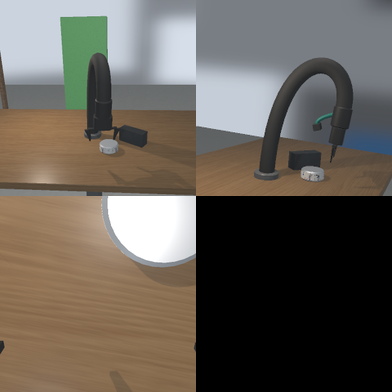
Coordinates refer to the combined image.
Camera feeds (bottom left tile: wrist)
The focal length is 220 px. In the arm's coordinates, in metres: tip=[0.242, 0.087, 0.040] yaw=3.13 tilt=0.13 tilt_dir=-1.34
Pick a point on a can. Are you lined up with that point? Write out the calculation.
Can: at (165, 216)
Where the gripper would land: (103, 290)
Error right in the picture ≈ 0.040 m
Error up in the picture ≈ 0.062 m
Picture right, in the arm's axes = (cos(yaw), sin(yaw)) = (cos(3.13), sin(3.13)) = (-1.000, 0.012)
Picture up, in the arm's axes = (-sin(yaw), cos(yaw)) = (-0.012, -1.000)
Move = error right * picture right + error up * picture up = 0.040 * (-1.000, 0.012) + 0.062 * (-0.012, -1.000) = (-0.041, -0.062) m
Target = tip + move = (0.242, 0.087) + (-0.041, -0.062) = (0.201, 0.025) m
Distance to move = sqrt((-0.041)^2 + (-0.062)^2) = 0.074 m
Lined up (within 0.02 m)? 0.074 >= 0.02, so no
